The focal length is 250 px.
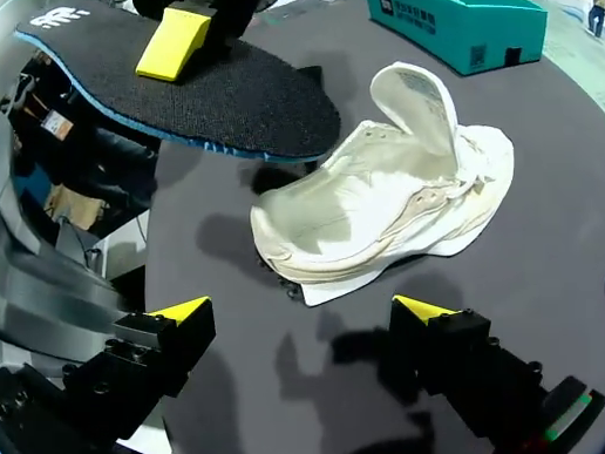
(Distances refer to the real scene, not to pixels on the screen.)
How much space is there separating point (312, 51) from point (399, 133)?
44.1 cm

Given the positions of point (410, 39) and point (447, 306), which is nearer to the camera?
point (447, 306)

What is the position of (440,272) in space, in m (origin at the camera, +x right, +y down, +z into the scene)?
(0.137, 0.047, 0.218)

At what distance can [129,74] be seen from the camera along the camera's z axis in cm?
7.6

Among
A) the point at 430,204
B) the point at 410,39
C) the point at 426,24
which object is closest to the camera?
the point at 430,204

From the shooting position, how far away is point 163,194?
407 millimetres

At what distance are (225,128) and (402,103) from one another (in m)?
0.13

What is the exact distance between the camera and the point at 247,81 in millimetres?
108

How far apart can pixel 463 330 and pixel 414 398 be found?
0.18 m

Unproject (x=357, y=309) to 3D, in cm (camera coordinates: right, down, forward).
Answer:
(5.3, 8.1, 23.2)

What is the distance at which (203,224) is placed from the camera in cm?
34.2

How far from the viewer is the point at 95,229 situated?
4.549ft

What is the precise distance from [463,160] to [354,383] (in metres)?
0.22

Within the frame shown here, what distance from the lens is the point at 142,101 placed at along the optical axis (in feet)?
0.26

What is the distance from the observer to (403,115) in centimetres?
16.2

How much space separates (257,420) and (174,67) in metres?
0.31

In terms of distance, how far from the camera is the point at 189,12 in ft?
0.27

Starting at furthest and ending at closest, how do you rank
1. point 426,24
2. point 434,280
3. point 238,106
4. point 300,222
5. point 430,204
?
point 426,24 > point 434,280 > point 300,222 > point 430,204 > point 238,106

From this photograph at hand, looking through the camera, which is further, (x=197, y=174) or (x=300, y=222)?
(x=197, y=174)

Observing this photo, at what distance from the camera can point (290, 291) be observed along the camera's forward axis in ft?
0.86

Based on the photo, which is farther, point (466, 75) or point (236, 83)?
point (466, 75)

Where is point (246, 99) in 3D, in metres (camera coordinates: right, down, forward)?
(-0.026, -0.059, 0.103)

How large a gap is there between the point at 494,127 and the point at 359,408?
38.8 centimetres
